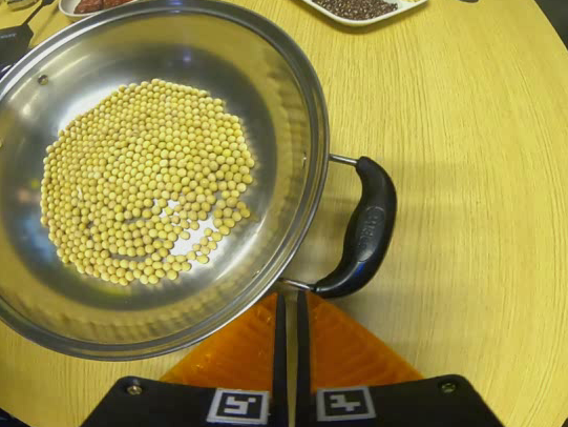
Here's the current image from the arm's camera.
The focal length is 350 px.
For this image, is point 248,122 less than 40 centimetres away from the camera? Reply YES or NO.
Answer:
YES
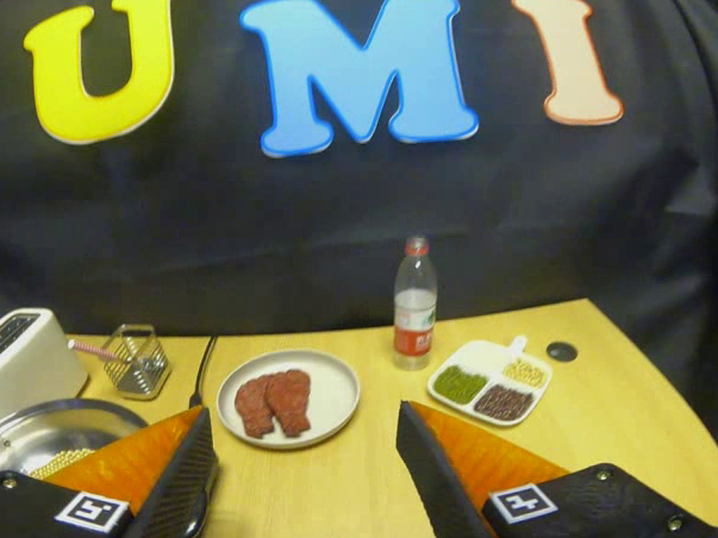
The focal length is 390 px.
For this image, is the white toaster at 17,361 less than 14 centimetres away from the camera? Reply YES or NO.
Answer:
NO
